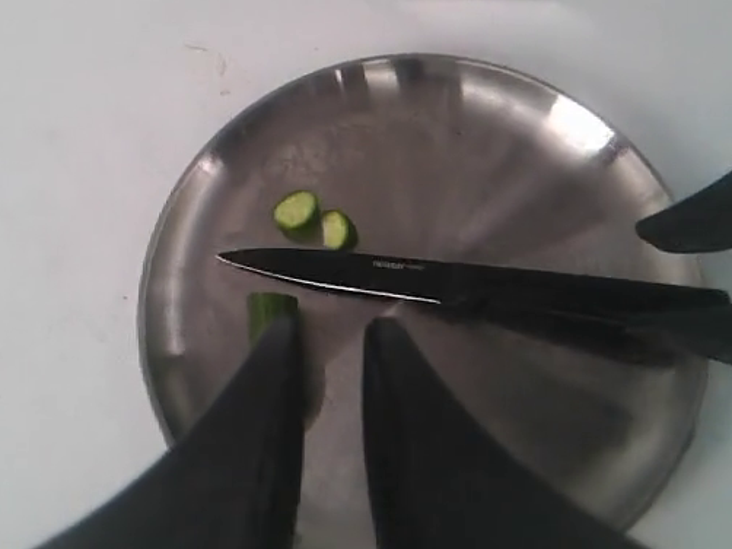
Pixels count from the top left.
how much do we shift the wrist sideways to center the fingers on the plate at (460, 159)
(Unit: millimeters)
Roughly 70 millimeters to the right for the plate at (460, 159).

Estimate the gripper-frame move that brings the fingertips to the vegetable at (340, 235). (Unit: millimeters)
Measured from the fingertips in gripper coordinates, the vegetable at (340, 235) lies 7 millimeters to the right, 79 millimeters down and 221 millimeters forward.

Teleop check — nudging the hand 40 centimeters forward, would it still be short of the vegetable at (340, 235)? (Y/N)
N.

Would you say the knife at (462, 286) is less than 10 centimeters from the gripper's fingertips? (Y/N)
N.

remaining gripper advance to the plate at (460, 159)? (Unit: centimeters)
25.7 centimeters along the approach axis.

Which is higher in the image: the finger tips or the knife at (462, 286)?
The knife at (462, 286) is higher in the image.

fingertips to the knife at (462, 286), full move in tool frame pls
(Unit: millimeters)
Measured from the fingertips in the gripper's frame, the knife at (462, 286) lies 62 millimeters to the right, 89 millimeters down and 187 millimeters forward.

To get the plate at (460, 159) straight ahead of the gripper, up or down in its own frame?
In the gripper's own frame, pointing straight at the plate at (460, 159) requires the gripper to move down.

